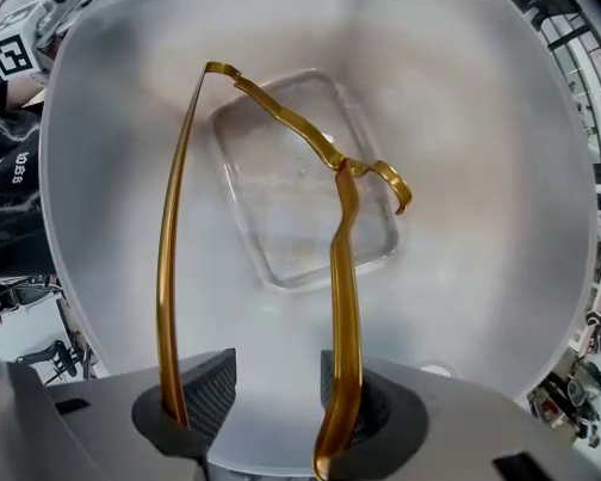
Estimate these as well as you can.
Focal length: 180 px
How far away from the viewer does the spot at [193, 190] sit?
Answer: 274 millimeters
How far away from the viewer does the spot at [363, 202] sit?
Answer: 253 millimeters
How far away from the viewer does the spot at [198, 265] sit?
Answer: 285 millimeters
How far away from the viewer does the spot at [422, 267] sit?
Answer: 252 millimeters
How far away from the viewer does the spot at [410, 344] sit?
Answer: 258 millimeters
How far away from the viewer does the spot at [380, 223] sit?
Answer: 253 millimeters
